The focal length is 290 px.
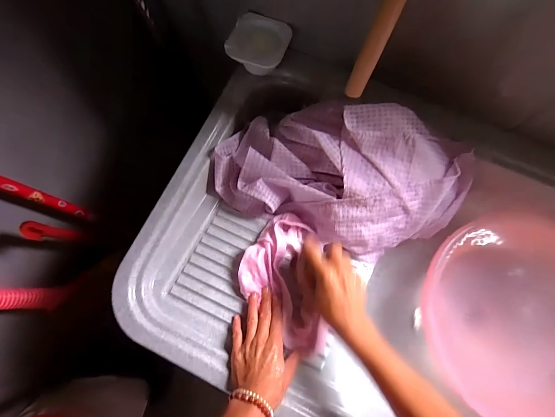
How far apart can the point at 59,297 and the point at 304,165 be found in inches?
28.01

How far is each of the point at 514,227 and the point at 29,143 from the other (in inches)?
38.59

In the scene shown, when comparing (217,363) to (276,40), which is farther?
(276,40)

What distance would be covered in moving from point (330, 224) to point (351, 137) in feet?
0.459

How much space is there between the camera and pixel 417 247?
0.612 metres

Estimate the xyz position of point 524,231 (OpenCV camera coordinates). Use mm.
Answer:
(431, 40, 509)

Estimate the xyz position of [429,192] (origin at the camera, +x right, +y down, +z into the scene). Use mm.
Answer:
(238, -25, 457)

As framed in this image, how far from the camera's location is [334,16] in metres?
0.469

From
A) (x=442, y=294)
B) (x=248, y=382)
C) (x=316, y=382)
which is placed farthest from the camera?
(x=442, y=294)

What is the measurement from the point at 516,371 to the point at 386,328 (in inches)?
8.19

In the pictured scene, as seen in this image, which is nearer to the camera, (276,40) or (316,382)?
(316,382)

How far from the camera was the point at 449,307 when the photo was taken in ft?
1.835

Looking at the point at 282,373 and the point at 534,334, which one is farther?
the point at 534,334

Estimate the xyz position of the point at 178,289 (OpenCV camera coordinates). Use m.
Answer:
(-0.159, 0.131, 0.466)

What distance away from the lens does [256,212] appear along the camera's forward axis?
0.521m

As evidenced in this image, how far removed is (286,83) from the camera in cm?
49.8

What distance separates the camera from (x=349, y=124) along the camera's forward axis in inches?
17.23

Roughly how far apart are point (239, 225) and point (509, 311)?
49.1 centimetres

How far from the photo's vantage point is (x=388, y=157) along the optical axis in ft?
1.465

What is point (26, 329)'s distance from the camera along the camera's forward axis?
672 millimetres

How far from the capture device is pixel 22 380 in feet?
2.274

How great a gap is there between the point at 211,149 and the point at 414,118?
322mm

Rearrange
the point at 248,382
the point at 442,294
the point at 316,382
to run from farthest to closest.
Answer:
1. the point at 442,294
2. the point at 316,382
3. the point at 248,382
